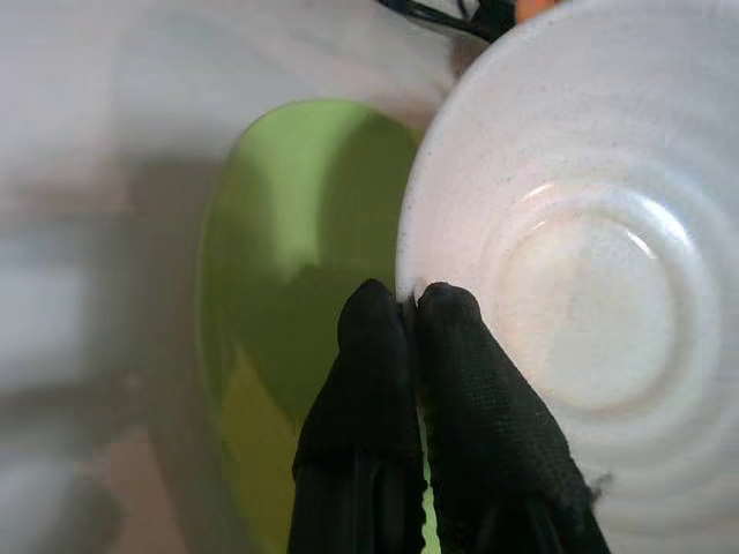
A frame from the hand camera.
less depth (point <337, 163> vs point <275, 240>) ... point <275, 240>
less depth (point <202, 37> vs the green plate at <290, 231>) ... green plate at <290, 231>
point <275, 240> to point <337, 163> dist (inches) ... 1.8
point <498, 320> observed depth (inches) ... 5.4
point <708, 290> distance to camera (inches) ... 6.2
